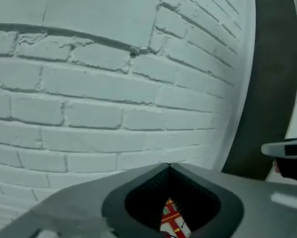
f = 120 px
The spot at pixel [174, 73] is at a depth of 27 cm.
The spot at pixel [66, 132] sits 23 cm from the camera.
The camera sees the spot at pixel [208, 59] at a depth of 30 cm.
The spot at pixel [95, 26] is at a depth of 17 cm.
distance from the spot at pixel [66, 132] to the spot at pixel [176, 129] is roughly 28 cm
